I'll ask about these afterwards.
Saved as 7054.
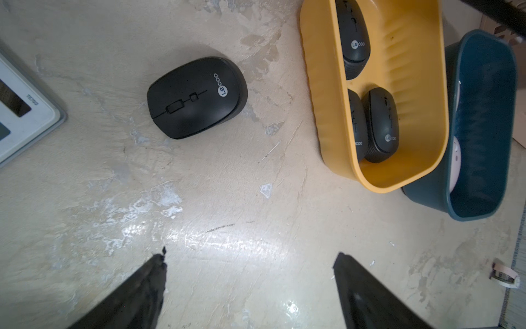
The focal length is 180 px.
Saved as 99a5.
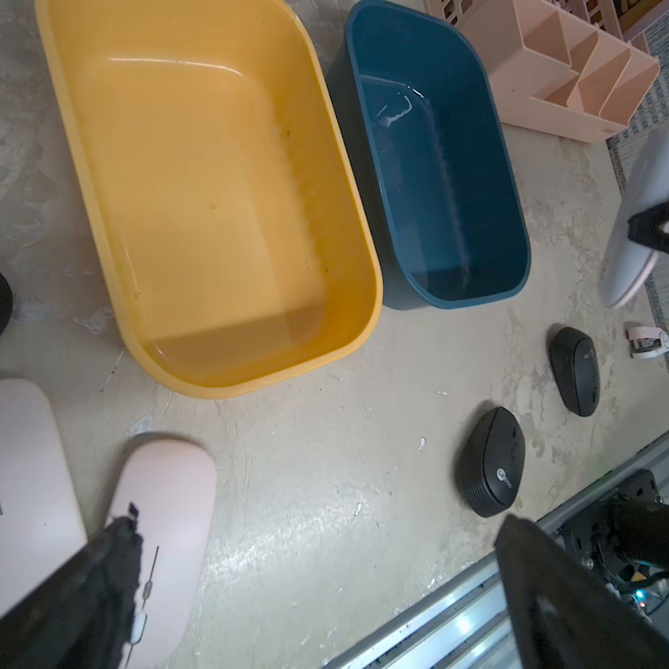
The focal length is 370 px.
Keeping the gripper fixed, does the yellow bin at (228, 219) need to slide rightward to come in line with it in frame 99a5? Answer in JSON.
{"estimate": true}
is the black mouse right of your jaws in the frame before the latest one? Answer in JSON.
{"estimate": true}
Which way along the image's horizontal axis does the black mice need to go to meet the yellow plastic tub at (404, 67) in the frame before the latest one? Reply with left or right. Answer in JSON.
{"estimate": "right"}
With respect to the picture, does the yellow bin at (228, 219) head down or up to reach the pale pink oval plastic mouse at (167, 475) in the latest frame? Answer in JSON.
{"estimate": "down"}
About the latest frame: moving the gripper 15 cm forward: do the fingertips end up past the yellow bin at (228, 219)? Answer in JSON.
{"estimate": false}
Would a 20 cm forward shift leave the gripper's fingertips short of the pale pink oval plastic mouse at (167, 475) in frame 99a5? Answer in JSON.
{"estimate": false}
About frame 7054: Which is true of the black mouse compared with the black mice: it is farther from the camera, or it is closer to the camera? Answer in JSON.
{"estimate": "farther"}
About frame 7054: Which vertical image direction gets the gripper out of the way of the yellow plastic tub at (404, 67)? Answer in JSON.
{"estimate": "down"}
